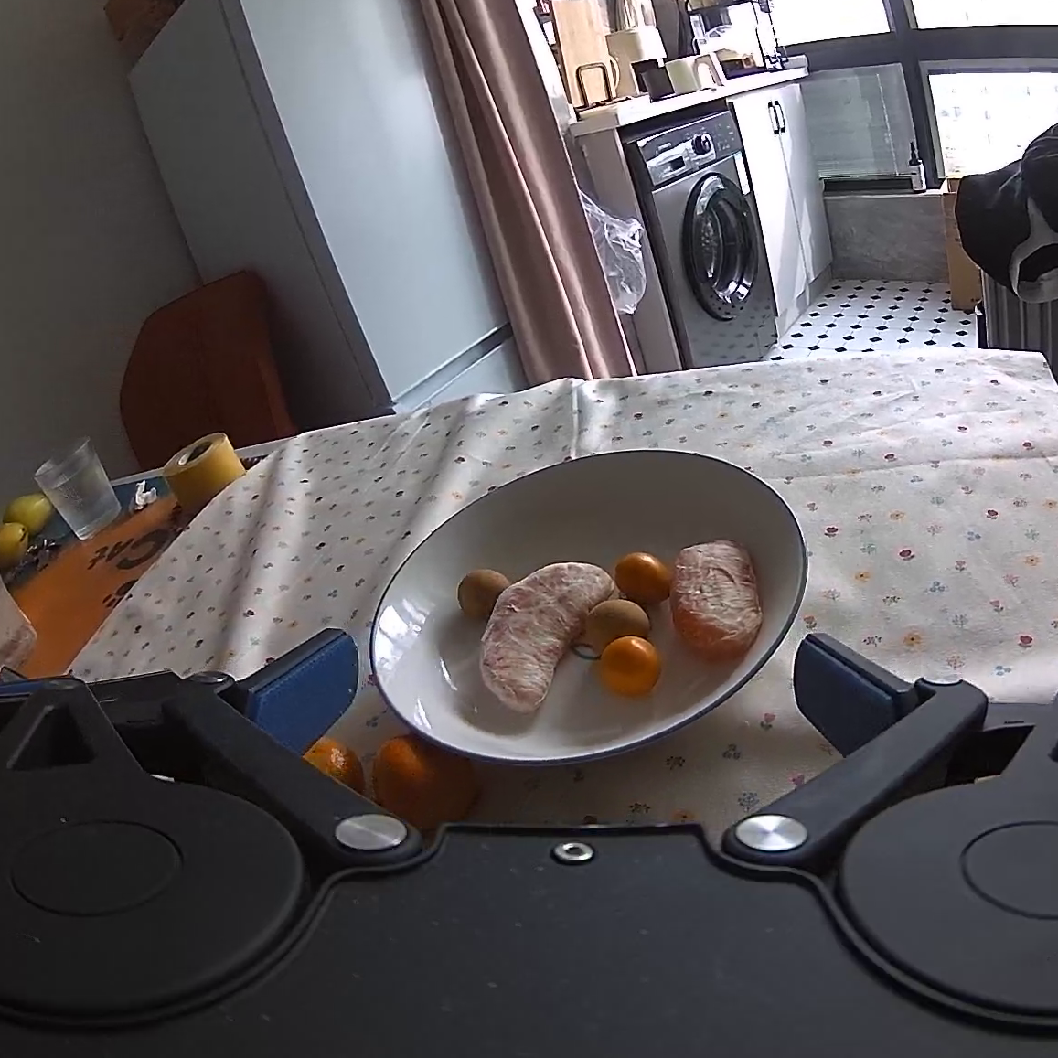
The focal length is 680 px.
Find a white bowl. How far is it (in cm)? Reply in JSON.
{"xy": [554, 492], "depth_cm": 39.5}
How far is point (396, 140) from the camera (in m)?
1.084
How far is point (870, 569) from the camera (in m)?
0.311
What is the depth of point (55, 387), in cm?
109.9
